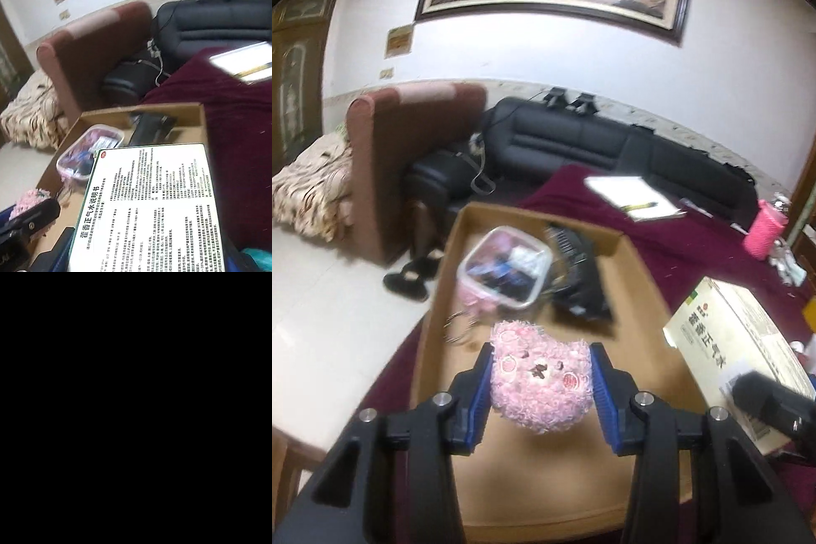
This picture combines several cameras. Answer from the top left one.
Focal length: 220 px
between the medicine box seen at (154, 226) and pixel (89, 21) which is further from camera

pixel (89, 21)

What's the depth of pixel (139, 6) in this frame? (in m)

1.560 metres

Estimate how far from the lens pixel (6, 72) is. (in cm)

263.5 centimetres

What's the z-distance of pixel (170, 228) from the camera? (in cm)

9.2 centimetres

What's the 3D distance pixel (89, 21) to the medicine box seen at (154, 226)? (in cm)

142.0 centimetres

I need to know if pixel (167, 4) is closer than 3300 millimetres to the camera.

yes

